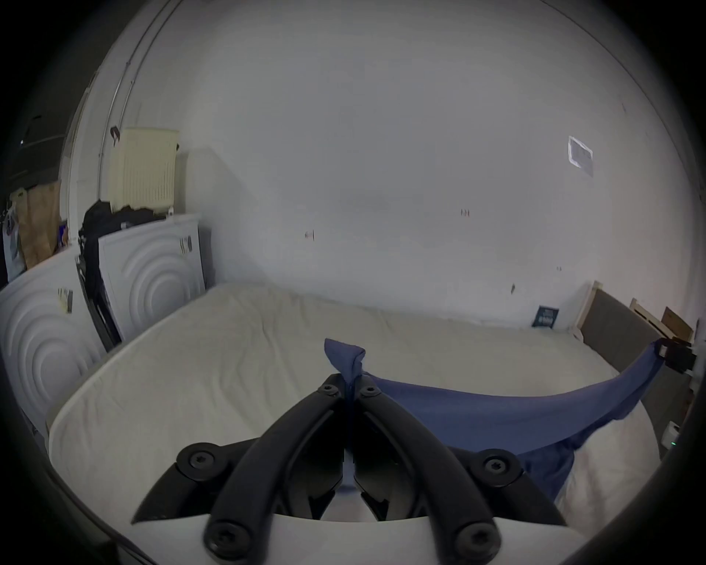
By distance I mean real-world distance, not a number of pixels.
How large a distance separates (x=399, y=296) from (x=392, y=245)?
23.4 centimetres

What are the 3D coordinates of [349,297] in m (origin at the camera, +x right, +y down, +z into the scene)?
(-0.016, 0.065, 0.966)

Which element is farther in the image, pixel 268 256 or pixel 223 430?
pixel 268 256

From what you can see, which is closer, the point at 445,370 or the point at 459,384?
the point at 459,384

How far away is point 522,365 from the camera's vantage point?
0.547m

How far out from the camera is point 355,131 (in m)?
0.710

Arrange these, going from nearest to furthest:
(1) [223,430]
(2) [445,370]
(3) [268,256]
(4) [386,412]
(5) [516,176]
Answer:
(4) [386,412], (1) [223,430], (2) [445,370], (5) [516,176], (3) [268,256]

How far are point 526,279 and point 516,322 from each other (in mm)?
233

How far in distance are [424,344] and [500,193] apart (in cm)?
69.2

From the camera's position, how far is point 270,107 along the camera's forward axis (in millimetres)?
709

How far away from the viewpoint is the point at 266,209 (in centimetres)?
89.5

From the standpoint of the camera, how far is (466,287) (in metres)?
0.853

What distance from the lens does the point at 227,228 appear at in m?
0.965

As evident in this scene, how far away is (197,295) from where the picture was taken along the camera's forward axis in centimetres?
92.6

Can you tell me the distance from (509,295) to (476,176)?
565 mm

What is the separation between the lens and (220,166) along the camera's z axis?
0.851 meters

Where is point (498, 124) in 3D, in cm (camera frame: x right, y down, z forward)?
(61.2, -67.3, 57.3)

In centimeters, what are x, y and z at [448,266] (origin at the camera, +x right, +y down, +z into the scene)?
(40.8, -7.2, 83.6)

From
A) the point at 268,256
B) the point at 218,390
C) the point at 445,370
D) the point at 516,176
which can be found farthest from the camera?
the point at 268,256

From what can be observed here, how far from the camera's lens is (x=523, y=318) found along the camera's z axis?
33.14 inches

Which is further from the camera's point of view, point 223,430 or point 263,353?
point 263,353

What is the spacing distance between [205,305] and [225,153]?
783mm

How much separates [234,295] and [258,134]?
2.496 ft
